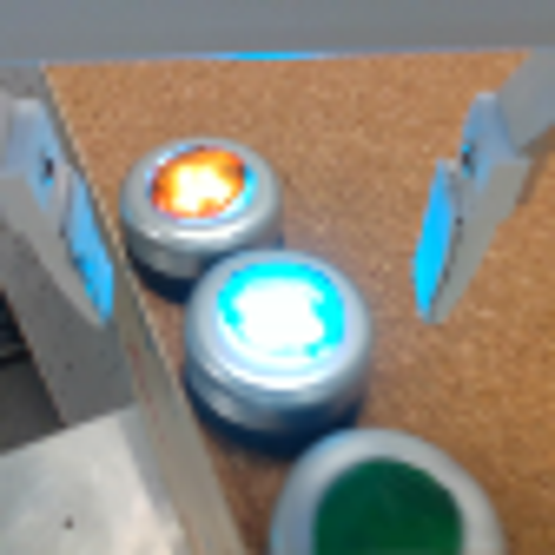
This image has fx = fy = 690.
How much more distant from the viewpoint is the spot at [23, 360] than the spot at [432, 512]? Give it in inches. Round it. 65
which one closer to camera, the spot at [386, 313] or the spot at [525, 512]? spot at [525, 512]
Depth ordering question: the spot at [313, 294] in front of the spot at [280, 128] relative to the camera? (Y/N) Y
At what distance from the camera does the spot at [175, 445] appear? Give it in inches. Round it. 16
Estimate, in the real 3D scene, the distance from the spot at [525, 512] to the spot at [313, 294]. Give it in inches. Round it. 4
